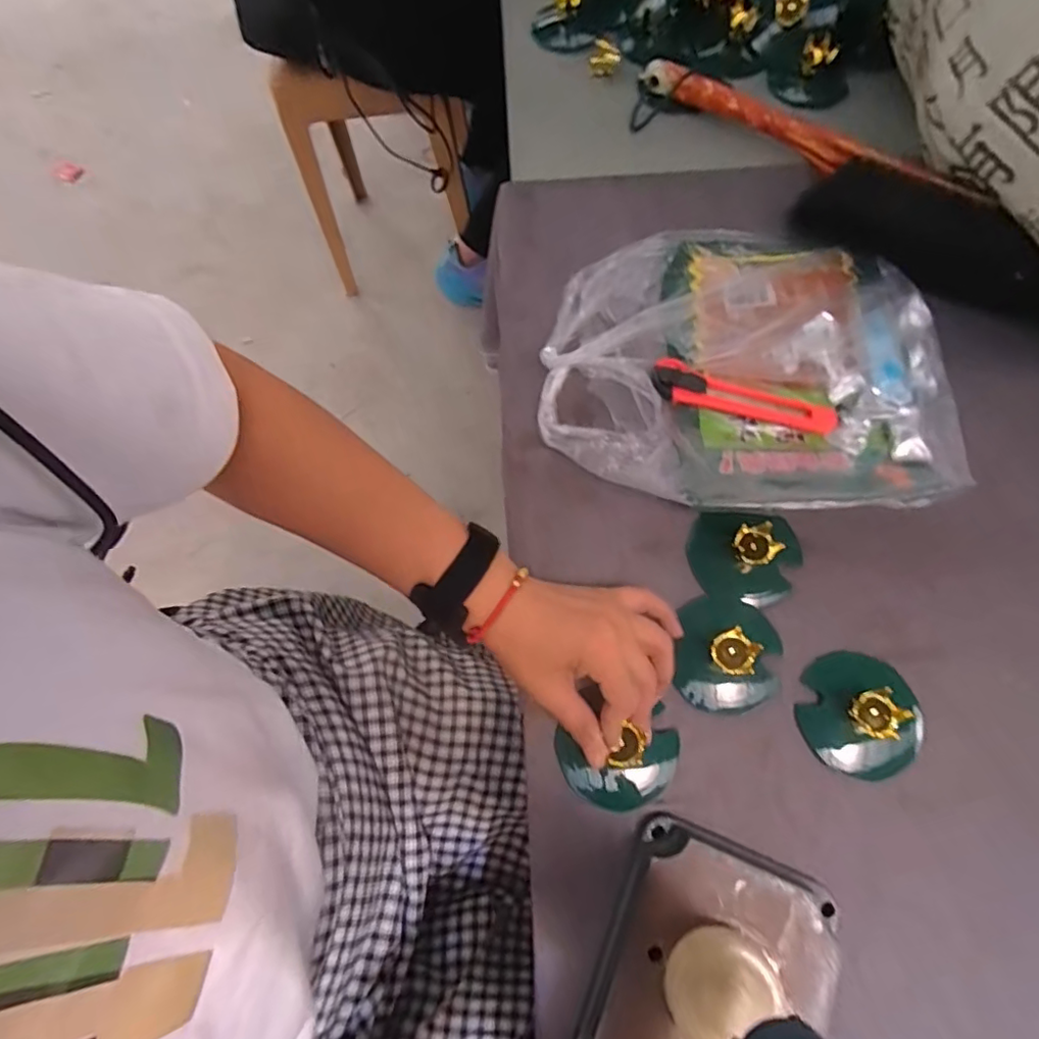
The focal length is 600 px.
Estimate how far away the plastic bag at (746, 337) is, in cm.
44.8
